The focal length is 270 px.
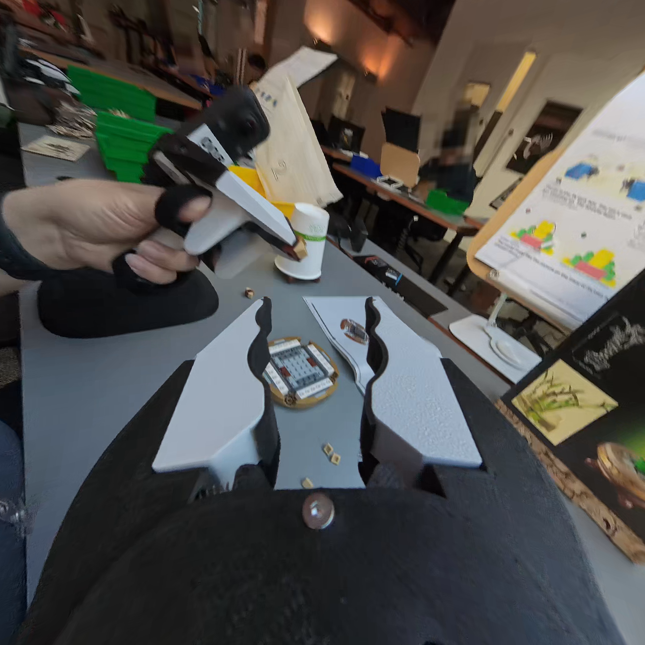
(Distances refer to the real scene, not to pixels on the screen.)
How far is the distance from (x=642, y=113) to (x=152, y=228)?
650mm

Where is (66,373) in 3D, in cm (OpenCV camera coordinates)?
(-24.1, 4.8, 25.5)

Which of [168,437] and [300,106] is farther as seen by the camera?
[300,106]

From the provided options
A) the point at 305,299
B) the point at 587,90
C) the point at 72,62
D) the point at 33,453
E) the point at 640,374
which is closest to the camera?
the point at 33,453

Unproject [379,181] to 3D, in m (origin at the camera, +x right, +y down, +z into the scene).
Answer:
(0.449, -1.119, 2.144)

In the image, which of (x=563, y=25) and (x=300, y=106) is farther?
(x=563, y=25)

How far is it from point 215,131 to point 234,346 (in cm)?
23.3

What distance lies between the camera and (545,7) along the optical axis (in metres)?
3.23

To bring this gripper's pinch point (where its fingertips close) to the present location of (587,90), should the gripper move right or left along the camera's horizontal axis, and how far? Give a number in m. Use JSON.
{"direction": "right", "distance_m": 3.086}

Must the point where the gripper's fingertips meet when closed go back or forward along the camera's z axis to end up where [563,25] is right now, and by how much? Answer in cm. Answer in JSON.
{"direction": "forward", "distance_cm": 300.8}

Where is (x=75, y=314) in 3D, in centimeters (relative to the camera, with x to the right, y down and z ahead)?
(-26.1, -0.8, 28.6)

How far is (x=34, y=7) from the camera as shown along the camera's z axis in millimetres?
2813

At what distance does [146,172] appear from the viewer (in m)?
0.24

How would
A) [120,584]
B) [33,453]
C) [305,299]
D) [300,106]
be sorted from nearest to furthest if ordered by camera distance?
[120,584], [33,453], [305,299], [300,106]

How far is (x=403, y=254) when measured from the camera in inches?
124.91

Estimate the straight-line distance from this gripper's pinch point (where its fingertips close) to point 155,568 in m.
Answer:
0.12

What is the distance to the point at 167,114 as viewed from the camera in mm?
1578

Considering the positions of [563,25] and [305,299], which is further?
[563,25]

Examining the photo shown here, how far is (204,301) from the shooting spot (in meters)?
0.37

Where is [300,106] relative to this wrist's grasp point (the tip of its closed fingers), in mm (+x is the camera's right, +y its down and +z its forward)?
(-41, -416, 384)

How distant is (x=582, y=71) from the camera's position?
3.15m

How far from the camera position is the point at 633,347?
0.909ft

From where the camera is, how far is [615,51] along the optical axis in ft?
9.64

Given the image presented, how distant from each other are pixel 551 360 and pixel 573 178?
30.2 centimetres

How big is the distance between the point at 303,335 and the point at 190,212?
249 millimetres

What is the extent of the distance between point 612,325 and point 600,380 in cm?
6.2

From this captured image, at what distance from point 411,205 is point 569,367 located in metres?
1.77
